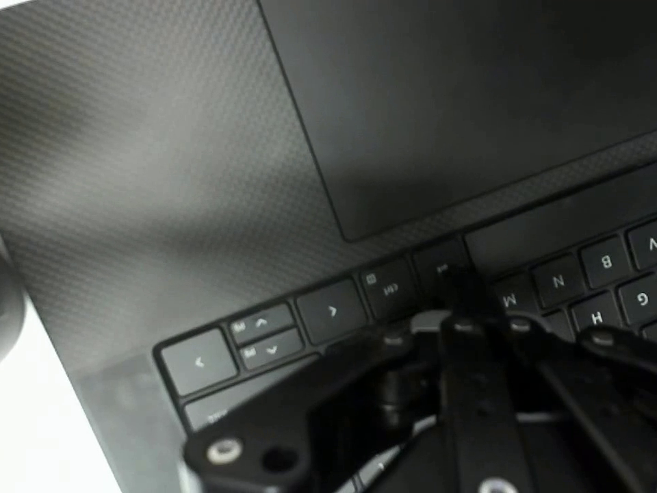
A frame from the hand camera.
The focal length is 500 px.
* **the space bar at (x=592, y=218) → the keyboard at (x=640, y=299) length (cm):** 3.6
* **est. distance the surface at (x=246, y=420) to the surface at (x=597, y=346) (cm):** 8.0
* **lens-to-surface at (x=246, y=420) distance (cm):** 9.4
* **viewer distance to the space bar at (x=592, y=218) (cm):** 16.9
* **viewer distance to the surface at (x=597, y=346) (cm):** 11.2
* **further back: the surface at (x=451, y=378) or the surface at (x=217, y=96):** surface at (x=217, y=96)
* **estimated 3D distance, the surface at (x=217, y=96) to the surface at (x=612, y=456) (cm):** 13.8
